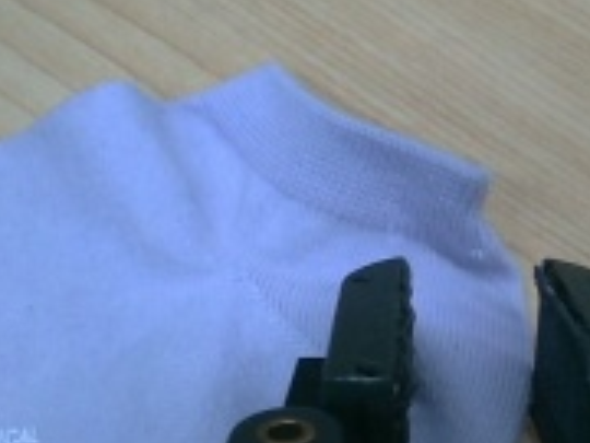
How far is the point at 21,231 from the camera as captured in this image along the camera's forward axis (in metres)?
0.124

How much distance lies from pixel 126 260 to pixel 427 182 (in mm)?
48

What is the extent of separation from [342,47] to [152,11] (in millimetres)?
45

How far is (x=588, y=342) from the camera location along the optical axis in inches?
2.92

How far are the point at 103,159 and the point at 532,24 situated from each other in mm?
90

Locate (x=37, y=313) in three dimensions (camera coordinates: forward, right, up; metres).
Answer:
(0.111, -0.037, -0.014)

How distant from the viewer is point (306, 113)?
12.3 cm

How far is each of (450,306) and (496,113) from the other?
0.057 meters

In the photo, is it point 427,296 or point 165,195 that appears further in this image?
point 165,195

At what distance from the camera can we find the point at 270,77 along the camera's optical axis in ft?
0.466

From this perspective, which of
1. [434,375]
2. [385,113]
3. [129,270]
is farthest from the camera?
[385,113]

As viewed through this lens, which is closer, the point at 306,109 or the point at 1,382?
the point at 1,382

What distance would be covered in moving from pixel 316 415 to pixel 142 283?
0.047m

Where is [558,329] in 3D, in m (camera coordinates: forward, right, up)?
(0.082, 0.032, -0.013)

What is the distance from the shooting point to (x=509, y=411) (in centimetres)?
8.7

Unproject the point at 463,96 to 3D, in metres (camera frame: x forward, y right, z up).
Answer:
(0.141, 0.034, 0.025)

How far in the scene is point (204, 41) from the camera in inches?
6.39

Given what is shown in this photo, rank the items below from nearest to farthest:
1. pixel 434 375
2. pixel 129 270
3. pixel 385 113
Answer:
pixel 434 375 → pixel 129 270 → pixel 385 113

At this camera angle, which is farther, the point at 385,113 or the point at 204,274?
the point at 385,113

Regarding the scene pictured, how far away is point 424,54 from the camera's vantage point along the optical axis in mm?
149

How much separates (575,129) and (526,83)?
0.048 ft

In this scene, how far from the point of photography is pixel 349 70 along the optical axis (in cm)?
15.0

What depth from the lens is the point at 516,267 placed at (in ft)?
0.330
